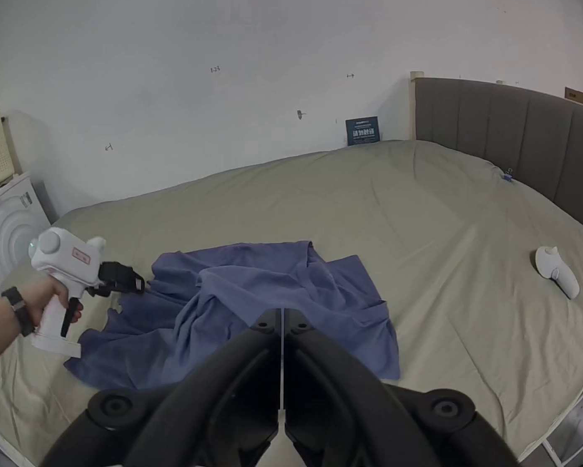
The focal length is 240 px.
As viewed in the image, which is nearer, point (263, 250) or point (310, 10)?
point (263, 250)

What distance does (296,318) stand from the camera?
0.329 feet

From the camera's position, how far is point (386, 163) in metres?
0.786

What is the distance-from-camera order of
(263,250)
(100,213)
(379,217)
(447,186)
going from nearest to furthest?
(263,250), (379,217), (447,186), (100,213)

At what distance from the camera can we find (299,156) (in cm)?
102.6

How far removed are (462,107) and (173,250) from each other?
1.073m

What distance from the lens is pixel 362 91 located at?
971 millimetres

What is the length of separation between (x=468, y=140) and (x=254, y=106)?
2.970 feet

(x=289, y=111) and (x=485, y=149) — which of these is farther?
(x=289, y=111)

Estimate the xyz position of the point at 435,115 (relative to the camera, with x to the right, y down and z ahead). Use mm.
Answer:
(635, -494, 823)

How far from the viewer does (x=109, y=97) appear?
778 millimetres

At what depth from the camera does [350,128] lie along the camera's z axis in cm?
106.5

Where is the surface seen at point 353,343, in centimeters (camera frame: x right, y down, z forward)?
(8.3, 14.9, 29.3)

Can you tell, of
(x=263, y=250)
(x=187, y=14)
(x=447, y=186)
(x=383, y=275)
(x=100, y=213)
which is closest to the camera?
(x=383, y=275)

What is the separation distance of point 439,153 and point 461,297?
684mm

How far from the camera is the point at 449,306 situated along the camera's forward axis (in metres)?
0.314

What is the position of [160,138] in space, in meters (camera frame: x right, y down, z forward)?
(-0.619, -0.433, 0.944)

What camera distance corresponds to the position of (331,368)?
2.62 inches

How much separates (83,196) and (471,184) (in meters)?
1.788

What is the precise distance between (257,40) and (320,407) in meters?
1.147

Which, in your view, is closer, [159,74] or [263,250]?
[263,250]

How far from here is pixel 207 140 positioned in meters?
0.990

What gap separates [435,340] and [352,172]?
0.607m
